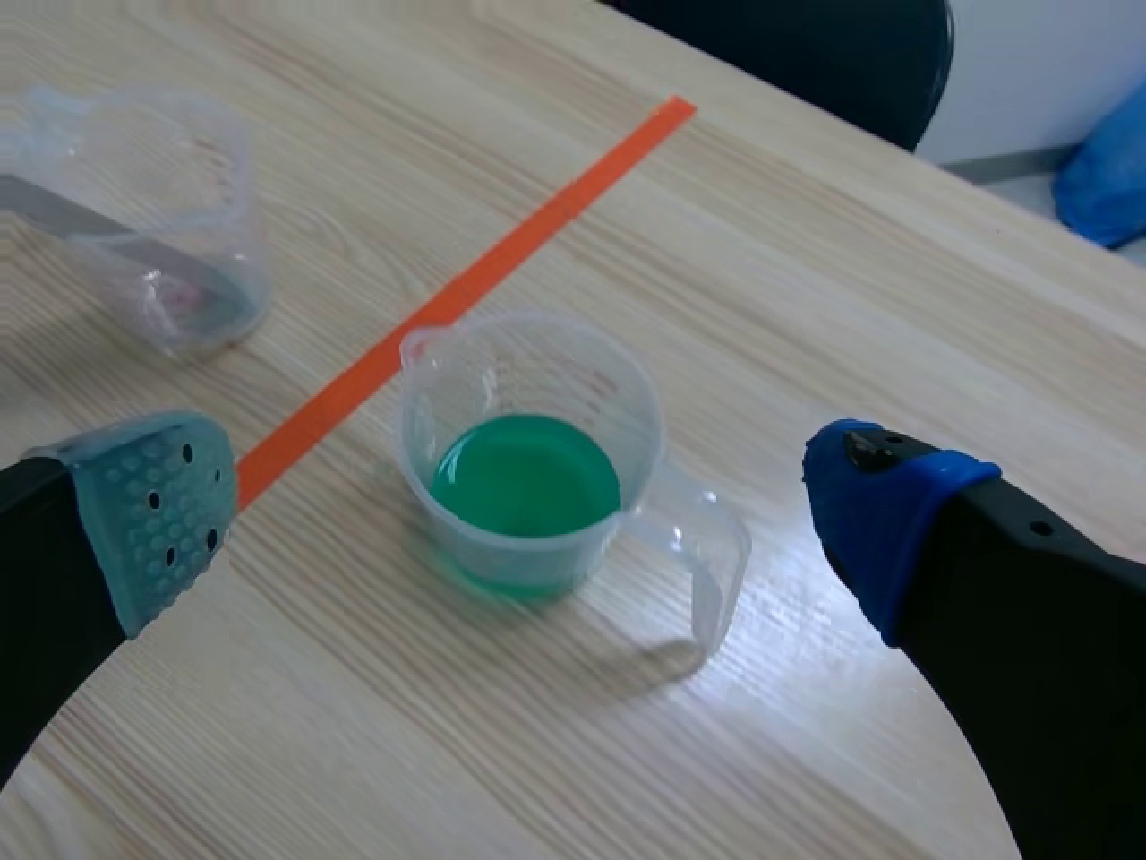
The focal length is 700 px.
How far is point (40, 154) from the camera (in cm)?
28.7
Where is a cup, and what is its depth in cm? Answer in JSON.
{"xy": [547, 366], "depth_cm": 27.6}
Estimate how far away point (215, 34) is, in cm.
47.0
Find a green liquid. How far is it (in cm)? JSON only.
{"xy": [523, 475], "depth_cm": 29.5}
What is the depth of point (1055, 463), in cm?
36.4
